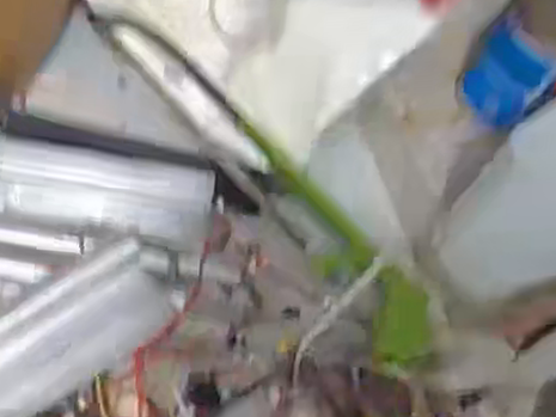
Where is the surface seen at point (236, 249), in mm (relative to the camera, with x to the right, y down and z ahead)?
(-40, 38, 809)

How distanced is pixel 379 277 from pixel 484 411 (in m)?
0.140

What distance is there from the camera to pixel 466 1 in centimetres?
91.3

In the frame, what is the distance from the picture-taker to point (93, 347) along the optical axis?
28.34 inches

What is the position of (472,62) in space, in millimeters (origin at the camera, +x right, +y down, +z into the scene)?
(186, -145, 907)

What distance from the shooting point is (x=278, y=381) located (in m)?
0.768

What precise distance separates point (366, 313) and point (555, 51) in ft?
0.965

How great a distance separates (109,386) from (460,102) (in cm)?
44.8

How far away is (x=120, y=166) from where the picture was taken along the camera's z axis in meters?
0.845

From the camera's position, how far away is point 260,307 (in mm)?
795

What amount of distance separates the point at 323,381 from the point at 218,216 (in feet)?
0.587

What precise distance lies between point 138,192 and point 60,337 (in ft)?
0.616

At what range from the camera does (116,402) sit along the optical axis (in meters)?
0.719

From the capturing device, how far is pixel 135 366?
730mm

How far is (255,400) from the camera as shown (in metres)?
0.764

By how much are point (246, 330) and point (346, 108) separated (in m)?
0.243

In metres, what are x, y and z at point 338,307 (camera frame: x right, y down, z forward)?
(0.050, 0.088, 0.793)

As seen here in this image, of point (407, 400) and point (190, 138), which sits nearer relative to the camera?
point (407, 400)

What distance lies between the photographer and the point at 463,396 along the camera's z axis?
2.481 feet

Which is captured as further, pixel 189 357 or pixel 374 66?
pixel 374 66

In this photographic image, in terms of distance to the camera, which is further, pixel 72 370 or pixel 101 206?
pixel 101 206
